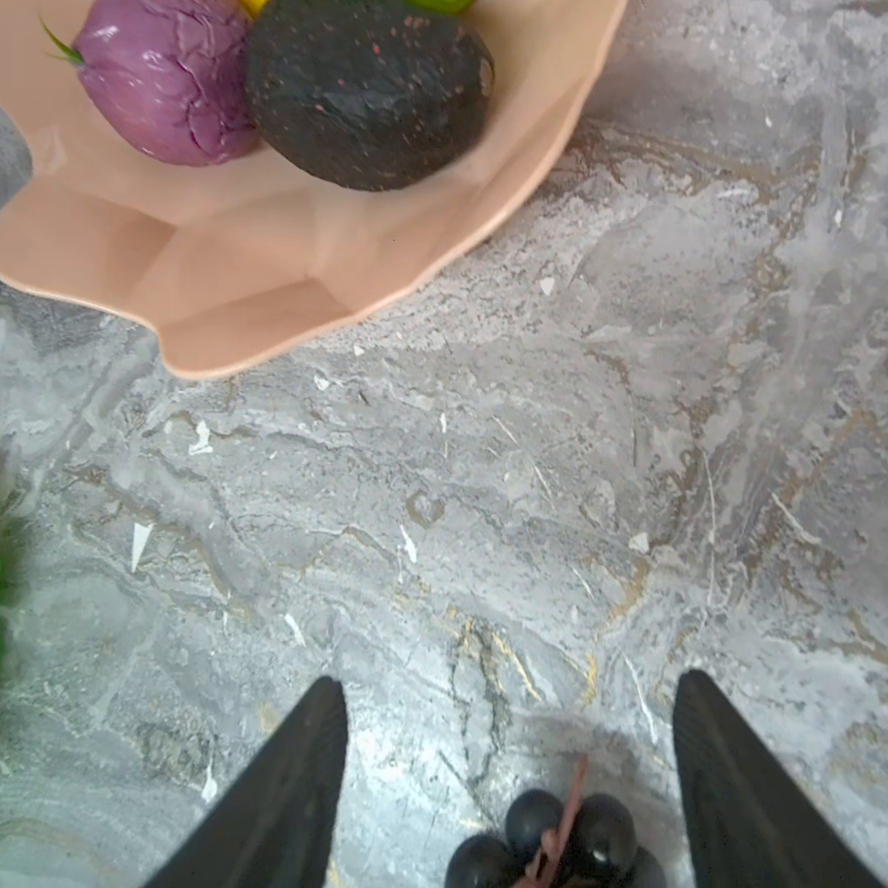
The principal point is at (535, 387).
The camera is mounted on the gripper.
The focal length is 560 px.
Taking the point where the gripper's fingers meet when closed as the origin, give the x, y, z location of the purple ball in meters along the camera axes, x right, y up, z backward.
Answer:
-0.107, 0.151, -0.080
